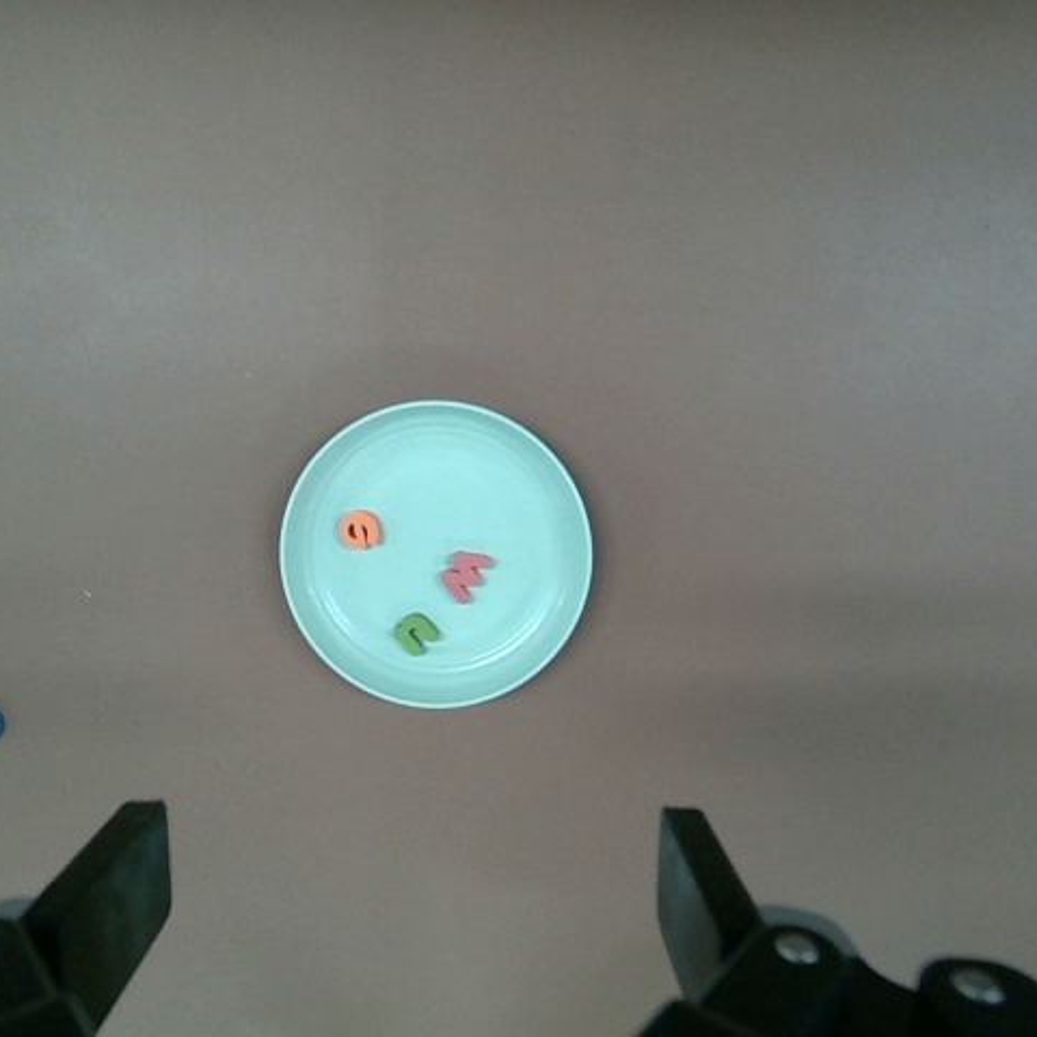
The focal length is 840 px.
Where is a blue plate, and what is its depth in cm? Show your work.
Pixel: (454, 476)
Endpoints: (281, 555), (590, 555)
Apparent size = 590 - 281 = 309 px
Real size: about 19.7 cm
Distance from the camera = focal length * real size / apparent size = 840 * 19.7 / 309 = 53.6 cm
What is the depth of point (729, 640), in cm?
55.6
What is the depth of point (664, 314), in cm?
52.6
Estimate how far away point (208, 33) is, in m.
0.51
